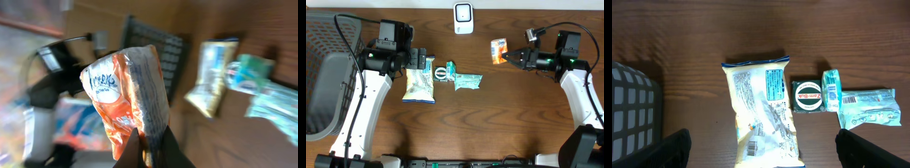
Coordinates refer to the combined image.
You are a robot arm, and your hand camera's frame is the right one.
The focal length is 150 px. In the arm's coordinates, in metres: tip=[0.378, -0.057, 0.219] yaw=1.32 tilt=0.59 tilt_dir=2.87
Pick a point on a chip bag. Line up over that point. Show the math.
Chip bag: pixel (763, 116)
Spot straight below the gripper: (760, 115)
Offset right in the image ≈ 0.006 m
Offset up in the image ≈ 0.000 m
Image right, in the arm's axes = (cos(yaw), sin(yaw)) = (cos(1.32), sin(1.32)) = (0.248, 0.969)
Image up, in the arm's axes = (-sin(yaw), cos(yaw)) = (-0.969, 0.248)
Move = offset right × image right + offset up × image up = 0.006 × (0.248, 0.969) + 0.000 × (-0.969, 0.248) = (0.001, 0.006) m
Goal = tip + move = (0.378, -0.057) + (0.001, 0.006) = (0.379, -0.051) m
Length of the move = √(0.001² + 0.006²) = 0.006 m
Already lined up (within 0.02 m)? 0.006 < 0.02, so yes
